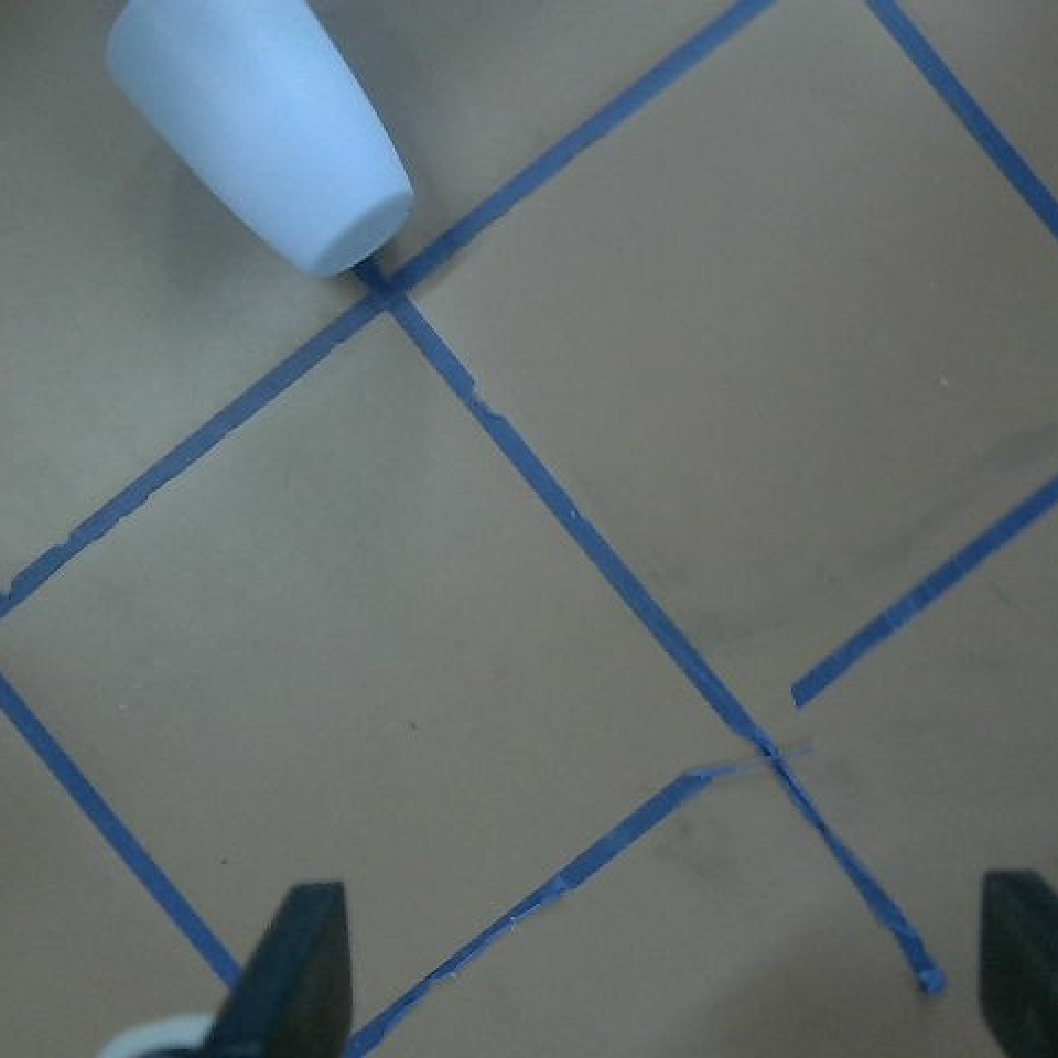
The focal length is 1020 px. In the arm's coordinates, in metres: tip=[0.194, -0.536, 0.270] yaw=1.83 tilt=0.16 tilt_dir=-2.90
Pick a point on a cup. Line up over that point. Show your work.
Cup: at (241, 82)
Going straight down, the gripper lands at: (616, 702)
Error right in the picture ≈ -0.130 m
Error up in the picture ≈ 0.233 m
Picture right, in the arm's axes = (cos(yaw), sin(yaw)) = (cos(1.83), sin(1.83)) = (-0.256, 0.967)
Picture up, in the arm's axes = (-sin(yaw), cos(yaw)) = (-0.967, -0.256)
Move = error right × picture right + error up × picture up = -0.130 × (-0.256, 0.967) + 0.233 × (-0.967, -0.256) = (-0.192, -0.185) m
New position = tip + move = (0.194, -0.536) + (-0.192, -0.185) = (0.002, -0.721) m
Distance to move = √((-0.192)² + (-0.185)²) = 0.267 m
Lined up before moving (within 0.02 m)? 0.267 ≥ 0.02, so no
